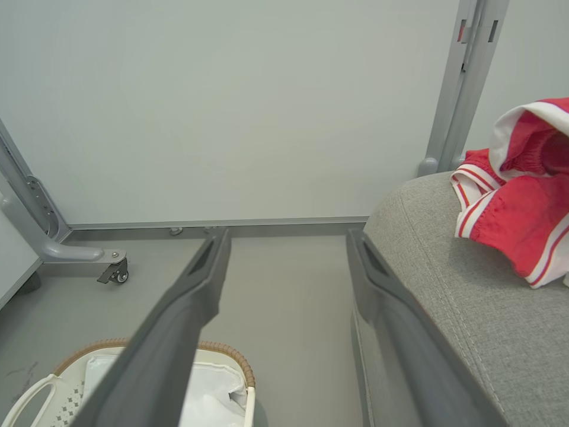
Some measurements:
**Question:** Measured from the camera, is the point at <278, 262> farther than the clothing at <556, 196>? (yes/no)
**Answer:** Yes

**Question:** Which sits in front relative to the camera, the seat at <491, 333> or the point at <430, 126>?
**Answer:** seat at <491, 333>

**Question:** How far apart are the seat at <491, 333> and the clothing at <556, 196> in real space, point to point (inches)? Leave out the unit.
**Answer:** 4.8

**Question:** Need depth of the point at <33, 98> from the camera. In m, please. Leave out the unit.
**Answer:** 0.594

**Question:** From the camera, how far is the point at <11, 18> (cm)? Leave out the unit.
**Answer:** 49.9

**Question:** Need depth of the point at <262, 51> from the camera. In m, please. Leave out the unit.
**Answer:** 0.542

